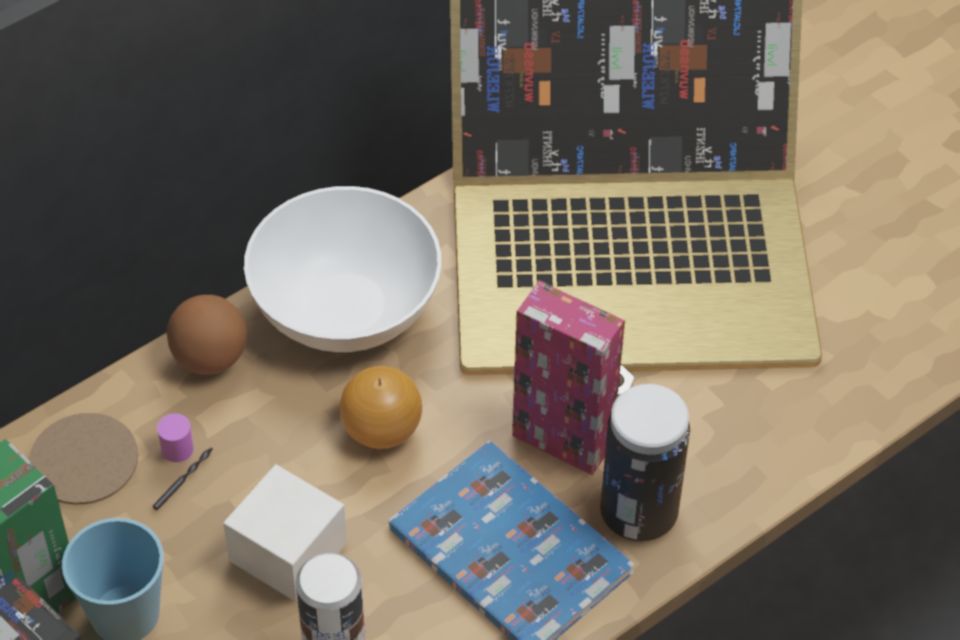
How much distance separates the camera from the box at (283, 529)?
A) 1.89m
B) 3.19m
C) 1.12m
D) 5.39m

A) 1.89m

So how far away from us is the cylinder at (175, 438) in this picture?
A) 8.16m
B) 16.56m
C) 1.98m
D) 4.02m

C) 1.98m

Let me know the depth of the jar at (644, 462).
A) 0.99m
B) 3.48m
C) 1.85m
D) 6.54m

C) 1.85m

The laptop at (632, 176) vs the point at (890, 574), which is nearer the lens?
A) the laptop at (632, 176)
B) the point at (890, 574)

A) the laptop at (632, 176)

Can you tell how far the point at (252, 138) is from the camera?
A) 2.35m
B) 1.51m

A) 2.35m

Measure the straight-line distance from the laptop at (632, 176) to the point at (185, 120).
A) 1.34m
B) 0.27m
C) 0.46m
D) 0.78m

C) 0.46m

